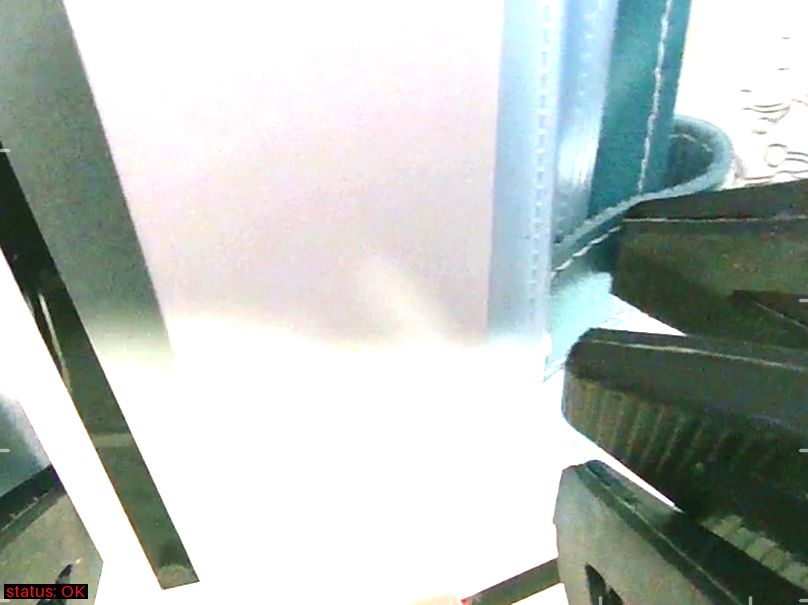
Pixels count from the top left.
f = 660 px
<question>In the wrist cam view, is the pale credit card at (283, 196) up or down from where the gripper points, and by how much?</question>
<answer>Up: 4.9 centimetres.</answer>
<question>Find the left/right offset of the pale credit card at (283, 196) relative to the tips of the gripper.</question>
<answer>Left: 0.5 centimetres.</answer>
